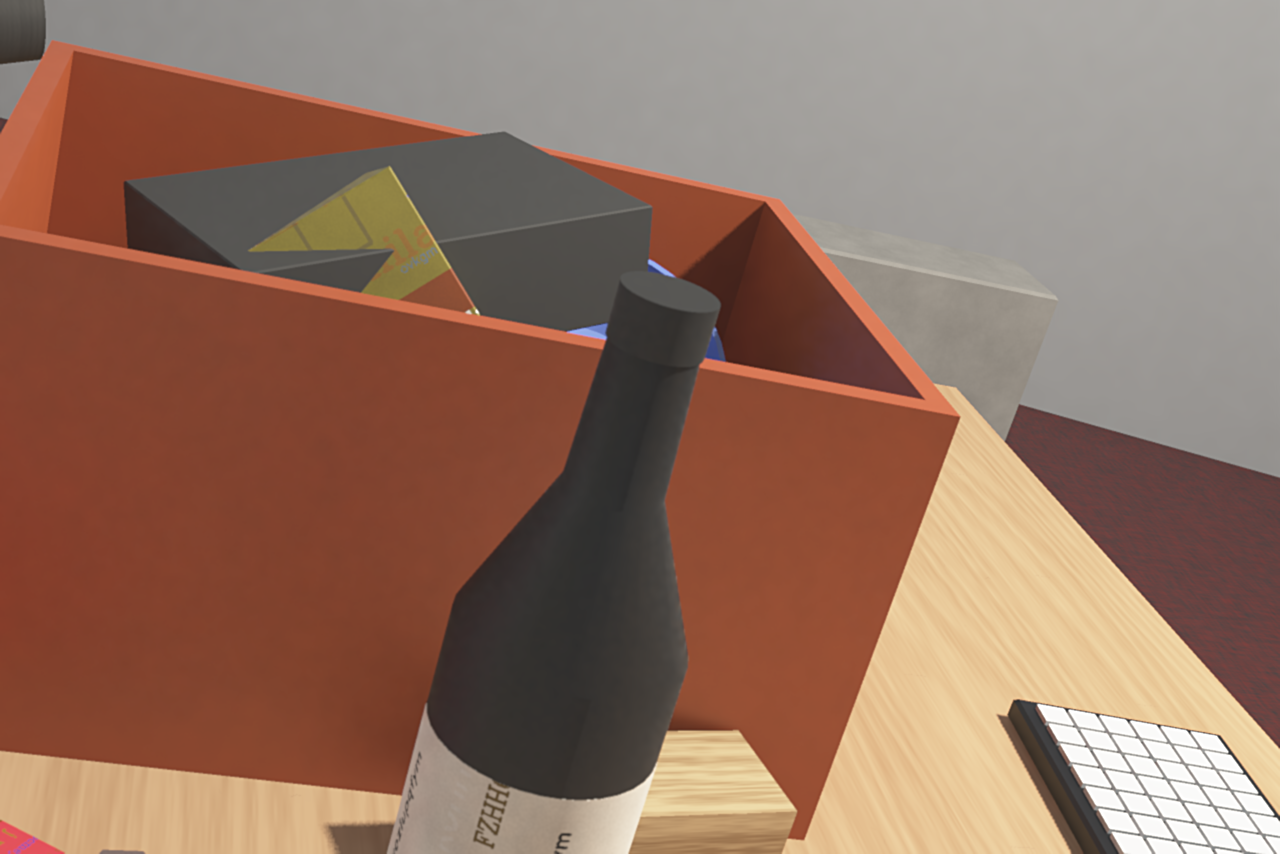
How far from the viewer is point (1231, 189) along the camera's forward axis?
12.813 feet

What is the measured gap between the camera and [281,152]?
0.92m

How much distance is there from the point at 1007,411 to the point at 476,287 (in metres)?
1.49

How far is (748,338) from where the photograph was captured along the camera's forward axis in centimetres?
96.6

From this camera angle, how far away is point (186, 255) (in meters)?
0.74

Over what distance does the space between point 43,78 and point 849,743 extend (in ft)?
1.69

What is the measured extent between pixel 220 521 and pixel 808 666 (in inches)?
10.31

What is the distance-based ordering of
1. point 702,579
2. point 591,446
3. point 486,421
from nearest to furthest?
point 591,446
point 486,421
point 702,579

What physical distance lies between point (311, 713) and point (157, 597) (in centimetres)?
8.4

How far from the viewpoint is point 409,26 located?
389.5cm

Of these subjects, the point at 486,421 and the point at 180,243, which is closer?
the point at 486,421

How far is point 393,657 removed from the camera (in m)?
0.72

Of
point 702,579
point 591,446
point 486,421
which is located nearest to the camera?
point 591,446

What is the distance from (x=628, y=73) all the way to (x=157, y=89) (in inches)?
121.28

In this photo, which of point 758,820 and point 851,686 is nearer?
point 758,820

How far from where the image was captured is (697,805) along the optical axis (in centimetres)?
70.9

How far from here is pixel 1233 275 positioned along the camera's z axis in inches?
156.56

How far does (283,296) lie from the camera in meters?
0.65

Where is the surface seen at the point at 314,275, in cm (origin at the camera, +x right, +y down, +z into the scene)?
(-13.4, -6.2, 71.2)

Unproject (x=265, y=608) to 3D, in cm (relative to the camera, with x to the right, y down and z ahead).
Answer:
(-15.2, 7.4, 70.3)

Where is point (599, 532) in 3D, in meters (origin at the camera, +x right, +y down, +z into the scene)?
(-0.012, 0.031, 0.507)

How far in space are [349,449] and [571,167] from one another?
230mm
